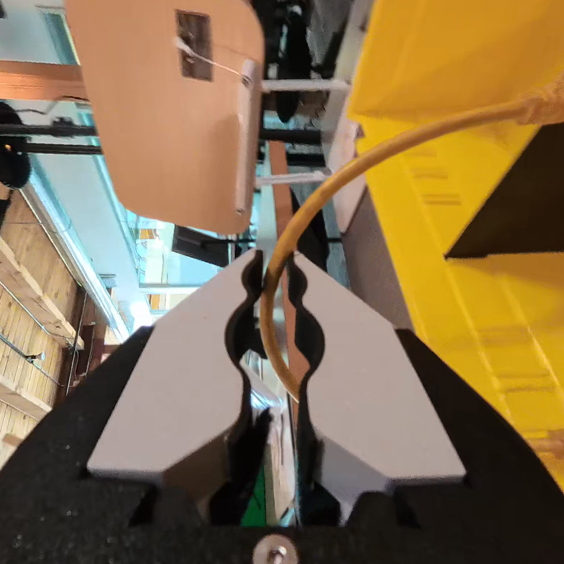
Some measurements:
Operator: Tell me whether point (x=398, y=20) is closer to the camera than point (x=11, y=445). Return JSON.
Robot: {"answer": true}
Operator: Tell me whether point (x=303, y=146) is closer to the camera than point (x=203, y=476). Return JSON.
Robot: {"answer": false}
Operator: Tell me whether point (x=443, y=281) is closer to the camera than point (x=467, y=115). Return JSON.
Robot: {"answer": false}
Operator: How much distance separates the camera from point (x=505, y=284)? [centimetres] Return JSON.
Robot: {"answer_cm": 19.5}
Operator: Estimate the real-world distance between point (x=467, y=115) and point (x=203, y=476). [centimetres] Return JSON.
Robot: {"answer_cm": 12.4}
